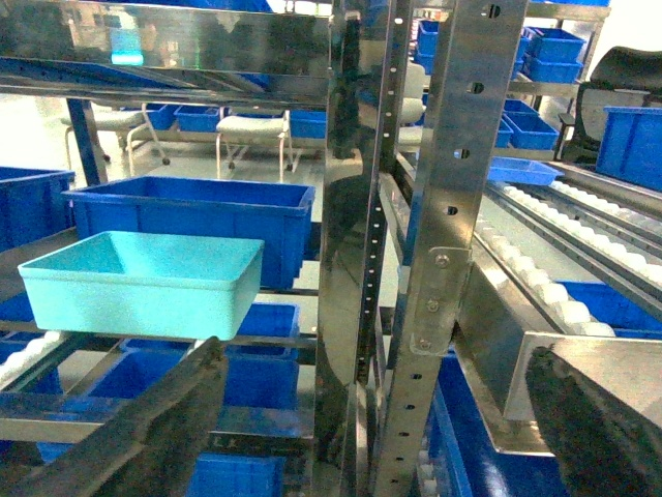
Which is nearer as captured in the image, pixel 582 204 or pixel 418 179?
pixel 418 179

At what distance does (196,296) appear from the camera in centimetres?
60.6

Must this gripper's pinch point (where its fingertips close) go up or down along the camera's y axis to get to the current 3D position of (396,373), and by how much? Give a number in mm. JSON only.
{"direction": "down", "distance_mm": 103}

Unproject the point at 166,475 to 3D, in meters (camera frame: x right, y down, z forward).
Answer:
(-0.031, 0.039, 0.074)

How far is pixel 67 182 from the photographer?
112.2 cm

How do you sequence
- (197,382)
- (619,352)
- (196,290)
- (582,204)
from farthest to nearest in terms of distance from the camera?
1. (582,204)
2. (196,290)
3. (619,352)
4. (197,382)

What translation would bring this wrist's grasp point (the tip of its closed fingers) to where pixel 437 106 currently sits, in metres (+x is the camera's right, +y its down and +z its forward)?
(0.063, -0.137, 0.210)

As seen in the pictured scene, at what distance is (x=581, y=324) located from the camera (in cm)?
33.2

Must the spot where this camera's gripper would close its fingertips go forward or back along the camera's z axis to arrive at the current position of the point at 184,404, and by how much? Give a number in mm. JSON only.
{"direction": "back", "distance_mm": 23}

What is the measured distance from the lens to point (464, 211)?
35.3 centimetres

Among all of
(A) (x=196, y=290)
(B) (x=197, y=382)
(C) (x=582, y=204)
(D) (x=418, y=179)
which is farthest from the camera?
(C) (x=582, y=204)

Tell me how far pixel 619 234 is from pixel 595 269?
0.211 m

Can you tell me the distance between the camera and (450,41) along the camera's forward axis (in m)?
0.290

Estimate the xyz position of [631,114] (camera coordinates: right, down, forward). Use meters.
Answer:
(0.682, -0.340, 0.978)

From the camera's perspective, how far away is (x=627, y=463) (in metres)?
0.070

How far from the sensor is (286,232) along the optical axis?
84.2 cm

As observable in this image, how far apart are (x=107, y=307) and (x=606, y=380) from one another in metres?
0.617

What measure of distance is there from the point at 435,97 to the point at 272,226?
1.848 ft

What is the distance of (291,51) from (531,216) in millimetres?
574

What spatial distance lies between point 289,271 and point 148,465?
31.97 inches

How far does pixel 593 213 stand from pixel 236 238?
677 millimetres

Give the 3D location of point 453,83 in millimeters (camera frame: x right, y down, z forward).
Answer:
(82, -128, 302)

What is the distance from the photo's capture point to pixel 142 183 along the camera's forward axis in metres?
1.113

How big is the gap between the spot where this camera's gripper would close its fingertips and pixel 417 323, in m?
0.323

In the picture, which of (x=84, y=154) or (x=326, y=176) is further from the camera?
(x=84, y=154)

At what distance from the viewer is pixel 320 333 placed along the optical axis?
0.443 m

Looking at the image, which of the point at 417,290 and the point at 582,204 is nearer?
the point at 417,290
